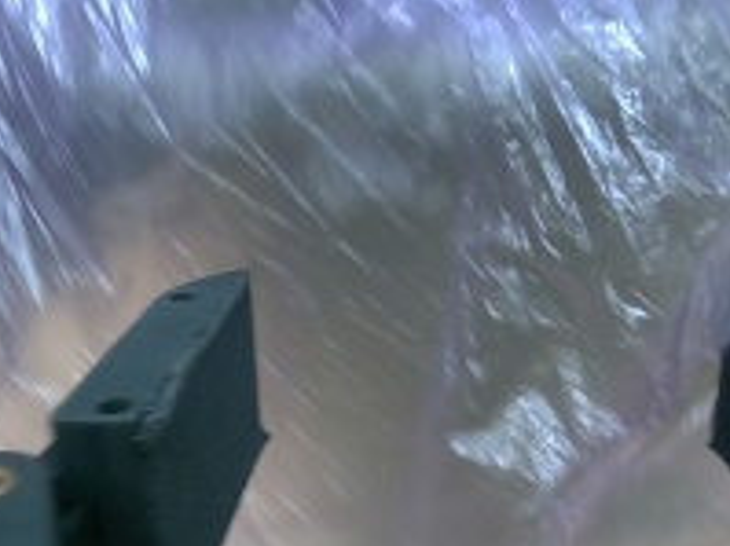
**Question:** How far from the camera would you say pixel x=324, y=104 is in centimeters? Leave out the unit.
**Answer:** 10.3

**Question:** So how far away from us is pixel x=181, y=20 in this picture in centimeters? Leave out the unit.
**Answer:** 11.1

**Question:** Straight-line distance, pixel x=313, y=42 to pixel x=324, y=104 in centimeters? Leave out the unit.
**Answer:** 0.9

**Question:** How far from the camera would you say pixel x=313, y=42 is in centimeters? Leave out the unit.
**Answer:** 10.5

